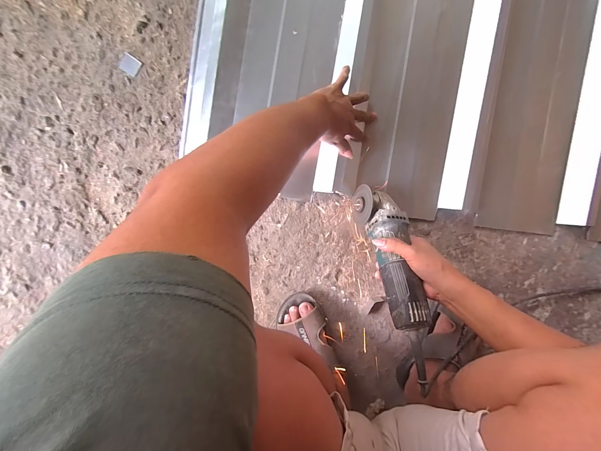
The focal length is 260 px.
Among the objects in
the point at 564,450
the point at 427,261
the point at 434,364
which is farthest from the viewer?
the point at 434,364

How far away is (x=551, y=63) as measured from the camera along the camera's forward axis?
0.524 m

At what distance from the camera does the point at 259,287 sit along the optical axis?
0.542 meters

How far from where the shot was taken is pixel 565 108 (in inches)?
21.02

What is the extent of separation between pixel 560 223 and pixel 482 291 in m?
0.369

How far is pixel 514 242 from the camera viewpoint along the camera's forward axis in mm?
560

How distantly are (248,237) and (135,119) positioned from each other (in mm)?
310

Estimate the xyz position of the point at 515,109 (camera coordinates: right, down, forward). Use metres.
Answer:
(0.422, -0.227, 0.514)

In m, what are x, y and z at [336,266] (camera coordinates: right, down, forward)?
(0.076, 0.087, 0.548)

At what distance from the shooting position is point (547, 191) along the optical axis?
21.53 inches

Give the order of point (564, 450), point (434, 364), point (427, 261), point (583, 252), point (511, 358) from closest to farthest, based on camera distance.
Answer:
point (564, 450) → point (511, 358) → point (427, 261) → point (434, 364) → point (583, 252)

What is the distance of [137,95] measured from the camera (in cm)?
49.6

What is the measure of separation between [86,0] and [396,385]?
965 millimetres

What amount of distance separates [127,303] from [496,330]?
422mm

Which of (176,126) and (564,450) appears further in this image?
(176,126)

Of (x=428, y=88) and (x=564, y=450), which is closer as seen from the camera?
(x=564, y=450)

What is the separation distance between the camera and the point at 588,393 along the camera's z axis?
0.592ft

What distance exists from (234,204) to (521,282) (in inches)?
26.44

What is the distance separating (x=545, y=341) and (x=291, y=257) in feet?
1.293

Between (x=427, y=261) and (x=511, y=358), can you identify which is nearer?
(x=511, y=358)

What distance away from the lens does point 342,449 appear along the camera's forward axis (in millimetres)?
207

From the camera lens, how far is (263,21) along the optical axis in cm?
49.3

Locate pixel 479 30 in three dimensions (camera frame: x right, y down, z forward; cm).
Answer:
(34.2, -37.1, 50.0)
